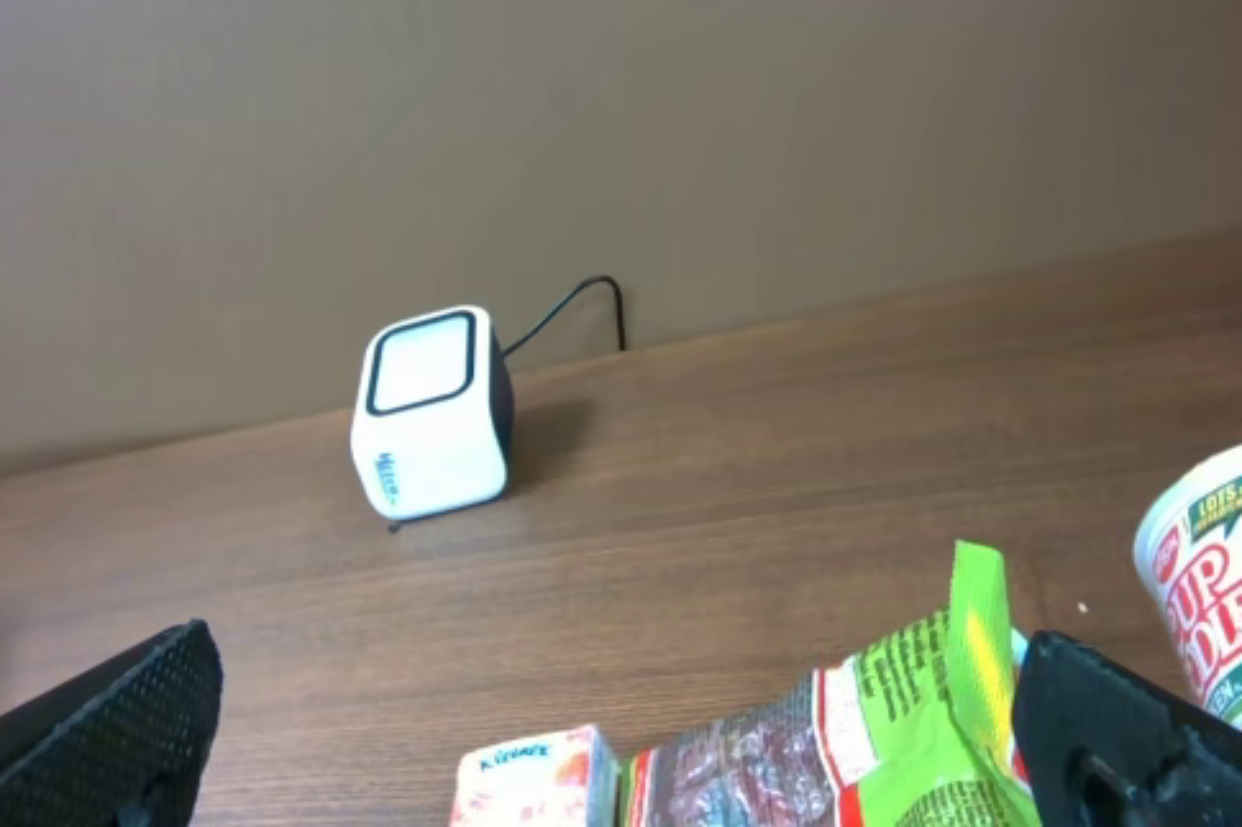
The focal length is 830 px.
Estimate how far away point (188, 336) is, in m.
0.70
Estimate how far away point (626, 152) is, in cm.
58.3
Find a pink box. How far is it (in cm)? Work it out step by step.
Position in the image: (549, 784)
Endpoints: (457, 775), (615, 775)
Span in the image = 615 - 457 = 158 px
Actual span ≈ 5.6 cm
Distance = focal length * actual span / span in the image = 830 * 5.6 / 158 = 29.4 cm
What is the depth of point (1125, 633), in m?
0.30
